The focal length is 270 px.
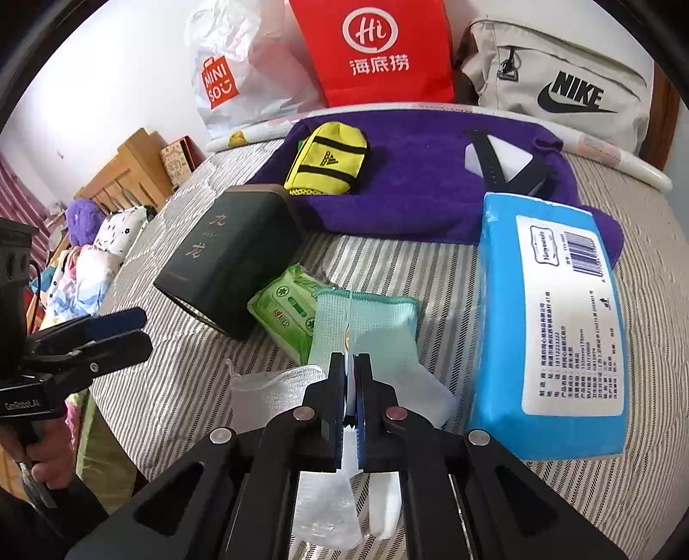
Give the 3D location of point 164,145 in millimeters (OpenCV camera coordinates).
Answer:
(-669, -533, 668)

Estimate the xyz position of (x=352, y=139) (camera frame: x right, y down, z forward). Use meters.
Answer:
(0.002, -0.170, 0.259)

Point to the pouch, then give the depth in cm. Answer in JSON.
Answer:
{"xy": [330, 160], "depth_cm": 25.2}

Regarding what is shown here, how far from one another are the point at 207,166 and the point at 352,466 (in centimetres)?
55.4

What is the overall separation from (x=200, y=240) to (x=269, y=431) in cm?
17.2

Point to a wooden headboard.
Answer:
(125, 172)

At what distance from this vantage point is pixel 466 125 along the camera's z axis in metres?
0.27

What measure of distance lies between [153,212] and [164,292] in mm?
1107

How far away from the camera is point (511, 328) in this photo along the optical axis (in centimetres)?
10.3

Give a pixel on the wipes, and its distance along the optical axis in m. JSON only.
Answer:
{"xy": [283, 309], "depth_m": 0.173}

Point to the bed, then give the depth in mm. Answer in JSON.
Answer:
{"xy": [430, 267], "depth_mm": 200}

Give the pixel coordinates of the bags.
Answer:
(378, 47)

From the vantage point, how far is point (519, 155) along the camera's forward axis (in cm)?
19.7

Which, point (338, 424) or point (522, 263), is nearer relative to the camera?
point (338, 424)

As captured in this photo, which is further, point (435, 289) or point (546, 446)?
point (435, 289)

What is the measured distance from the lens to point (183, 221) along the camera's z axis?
34.4cm

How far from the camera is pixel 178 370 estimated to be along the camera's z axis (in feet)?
0.67

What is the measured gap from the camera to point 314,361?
5.95 inches

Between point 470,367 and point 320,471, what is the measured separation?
0.407 feet

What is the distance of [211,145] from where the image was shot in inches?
17.21

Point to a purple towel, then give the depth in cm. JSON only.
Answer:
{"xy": [430, 180], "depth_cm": 24.8}

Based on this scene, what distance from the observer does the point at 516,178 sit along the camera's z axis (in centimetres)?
18.9

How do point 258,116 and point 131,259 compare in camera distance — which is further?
point 258,116
